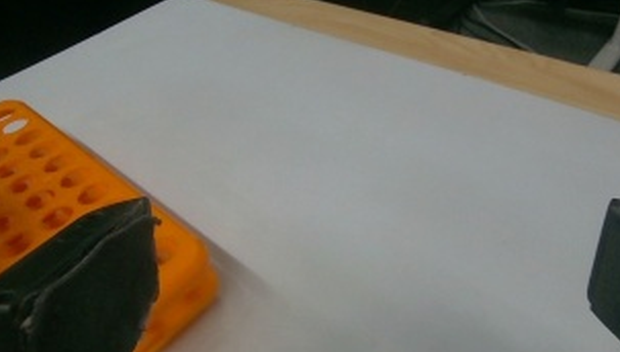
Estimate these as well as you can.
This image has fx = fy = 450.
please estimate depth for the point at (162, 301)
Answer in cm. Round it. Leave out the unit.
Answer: 20
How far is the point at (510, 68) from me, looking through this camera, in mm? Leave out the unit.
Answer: 416
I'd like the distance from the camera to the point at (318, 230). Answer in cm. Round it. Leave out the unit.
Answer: 28
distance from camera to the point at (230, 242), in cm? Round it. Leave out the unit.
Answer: 28
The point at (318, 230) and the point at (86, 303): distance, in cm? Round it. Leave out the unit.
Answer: 22
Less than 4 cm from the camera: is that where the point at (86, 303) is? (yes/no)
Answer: no
